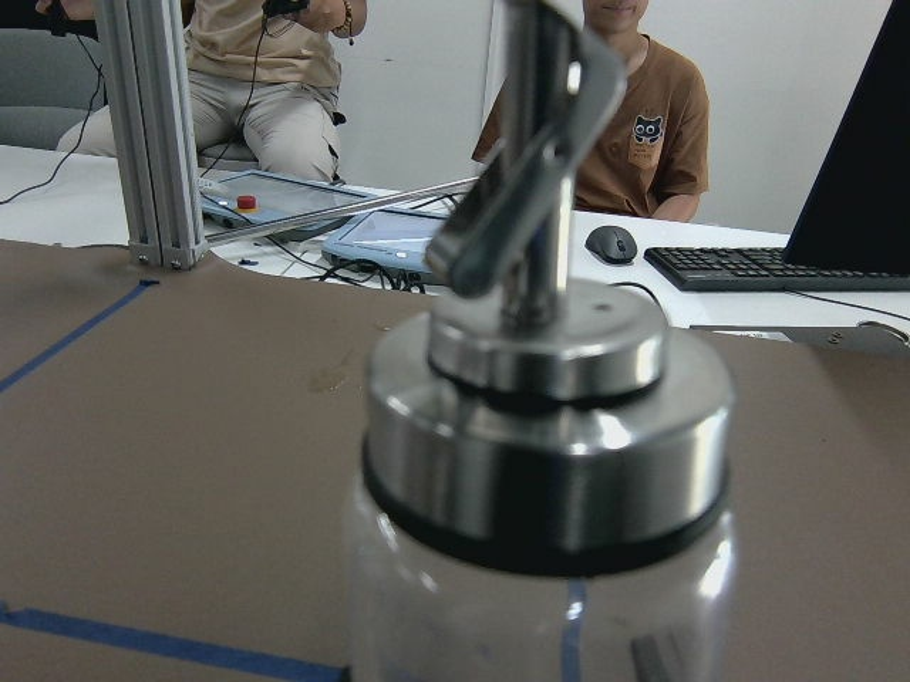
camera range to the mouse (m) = 1.047
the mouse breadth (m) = 0.079
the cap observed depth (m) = 0.194
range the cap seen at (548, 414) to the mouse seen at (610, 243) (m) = 0.898
